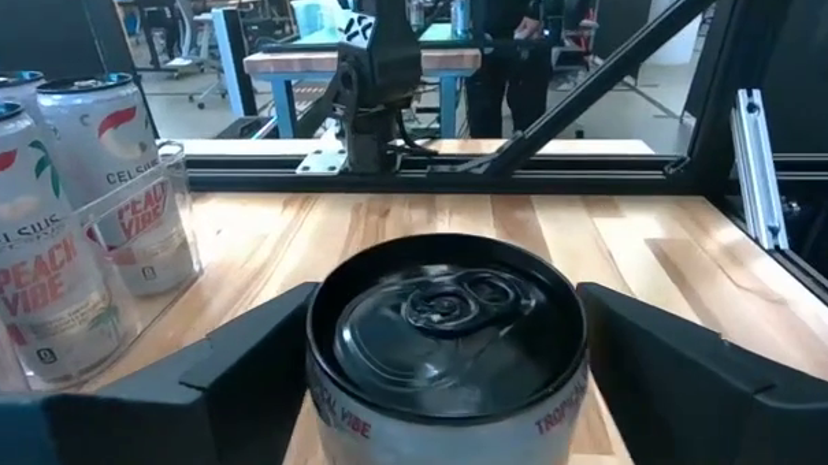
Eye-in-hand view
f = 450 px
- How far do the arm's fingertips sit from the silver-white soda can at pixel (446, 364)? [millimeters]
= 24
